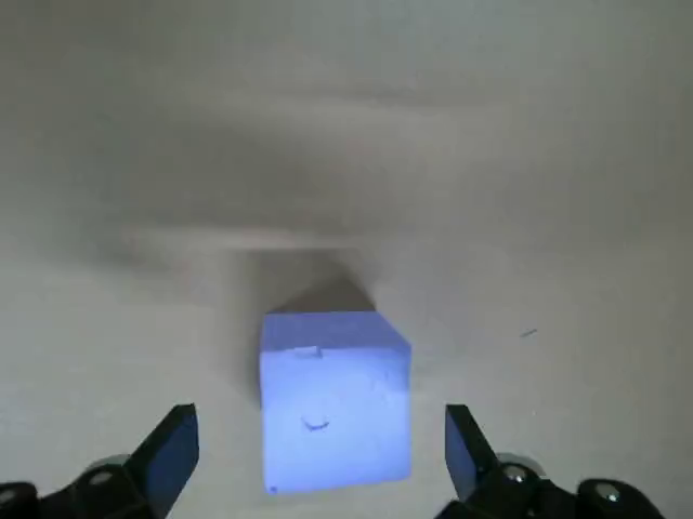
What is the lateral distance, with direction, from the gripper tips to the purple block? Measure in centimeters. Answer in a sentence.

The sideways correction needed to align the end effector with the purple block is 0.3 cm to the right.

